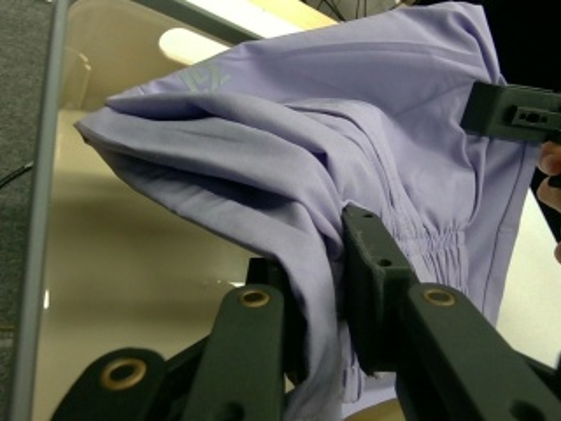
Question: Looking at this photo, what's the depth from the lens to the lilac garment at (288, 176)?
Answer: The camera is 9.5cm from the lilac garment at (288, 176).

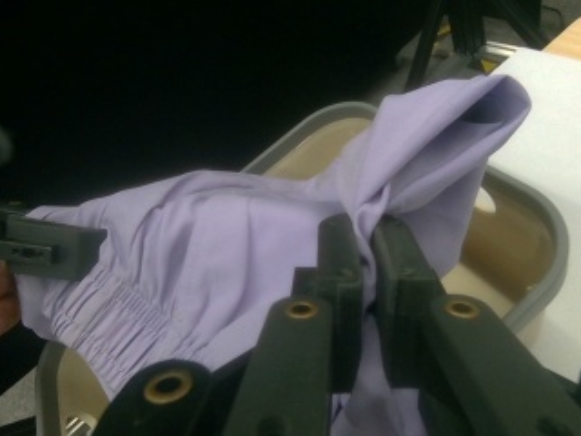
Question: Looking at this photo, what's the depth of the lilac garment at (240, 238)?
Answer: The camera is 15.8cm from the lilac garment at (240, 238).

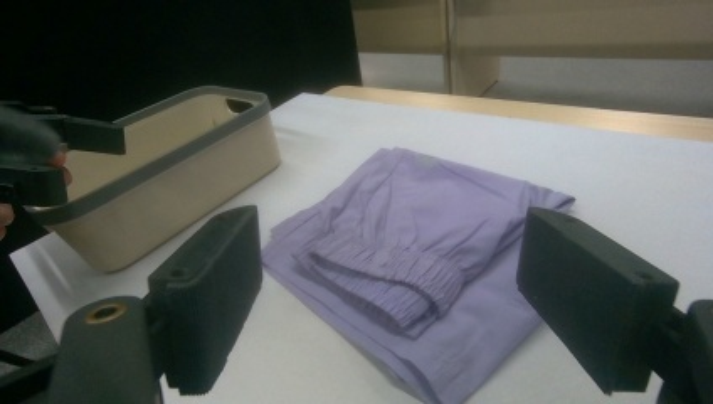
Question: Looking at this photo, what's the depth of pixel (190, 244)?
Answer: The camera is 7.7cm from pixel (190, 244).

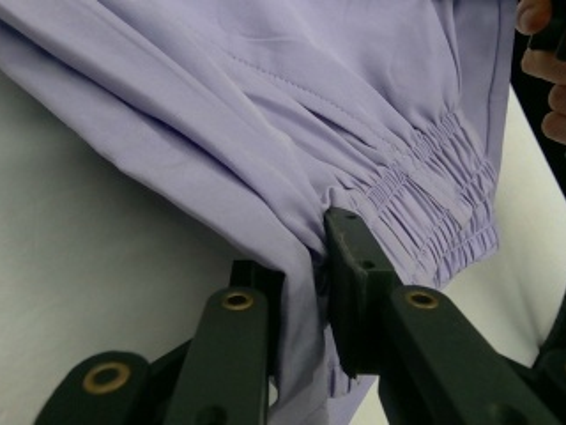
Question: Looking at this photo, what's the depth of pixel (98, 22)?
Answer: The camera is 6.9cm from pixel (98, 22).

